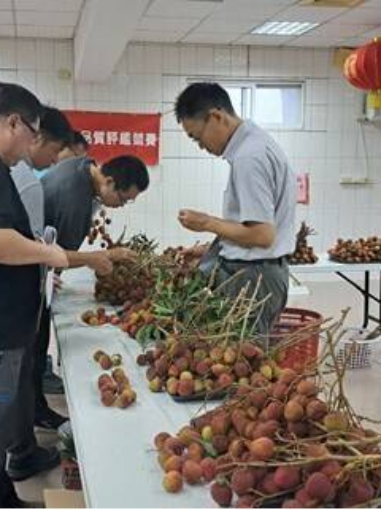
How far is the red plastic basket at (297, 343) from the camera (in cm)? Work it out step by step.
Edges: (297, 307), (297, 371)
Actual span ≈ 36.3 cm
Apparent span = 371 − 307 = 64 px
Focal length ≈ 620 px
Distance = focal length × actual span / apparent span = 620 × 36.3 / 64 = 351.7 cm
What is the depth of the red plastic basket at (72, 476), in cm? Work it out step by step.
Edges: (70, 459), (72, 490)
Actual span ≈ 11.4 cm
Apparent span = √((72 − 70)² + (490 − 459)²) = 31 px
Distance = focal length × actual span / apparent span = 620 × 11.4 / 31 = 228.0 cm
